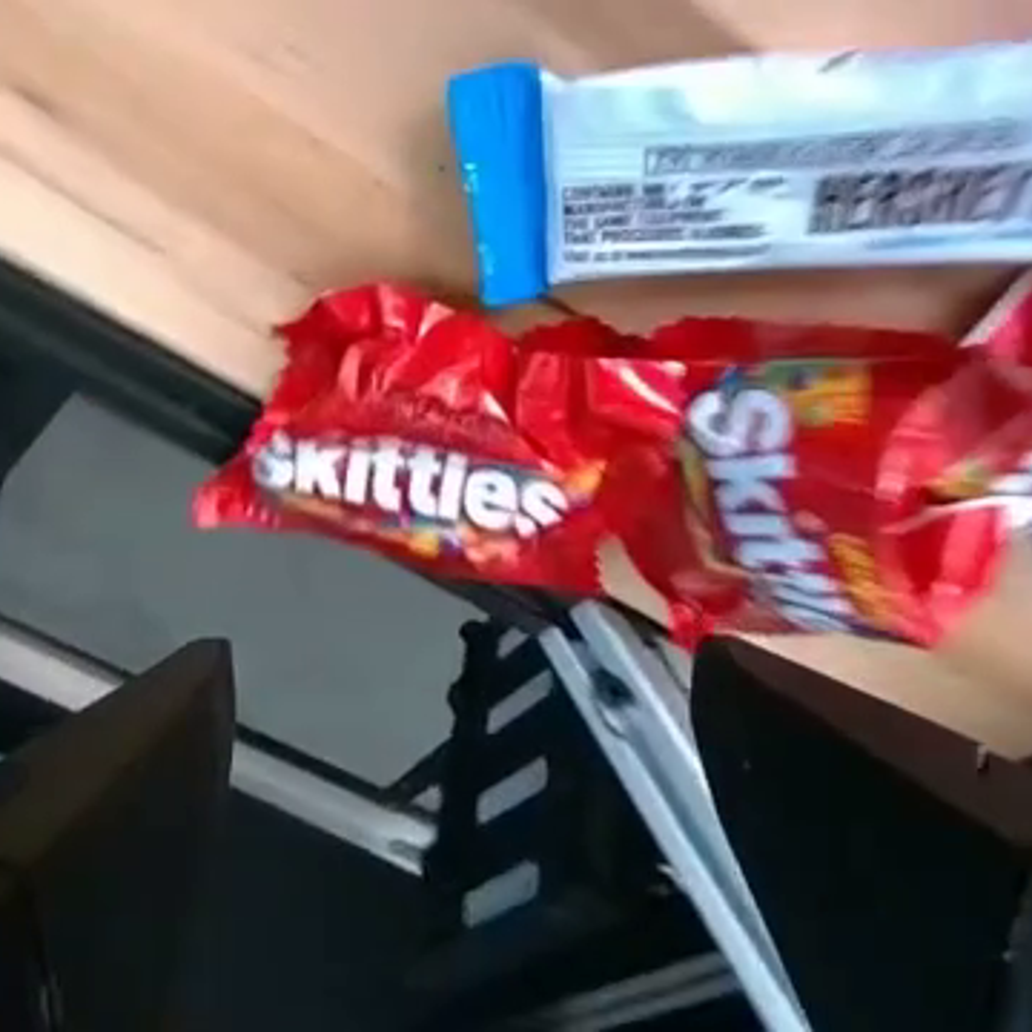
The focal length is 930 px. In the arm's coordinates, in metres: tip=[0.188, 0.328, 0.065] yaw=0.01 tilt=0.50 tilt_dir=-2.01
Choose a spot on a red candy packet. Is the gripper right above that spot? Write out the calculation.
Red candy packet: at (399, 460)
Where the gripper would land: (535, 394)
Gap right in the picture ≈ -0.020 m
Gap up in the picture ≈ -0.015 m
Picture right, in the arm's axes = (cos(yaw), sin(yaw)) = (cos(0.01), sin(0.01)) = (1.000, 0.010)
Picture up, in the arm's axes = (-sin(yaw), cos(yaw)) = (-0.010, 1.000)
Move = gap right × picture right + gap up × picture up = -0.020 × (1.000, 0.010) + (-0.015) × (-0.010, 1.000) = (-0.020, -0.015) m
New position = tip + move = (0.188, 0.328) + (-0.020, -0.015) = (0.168, 0.313) m
Distance to move = √((-0.020)² + (-0.015)²) = 0.025 m
Lined up (within 0.02 m)? 0.025 ≥ 0.02, so no
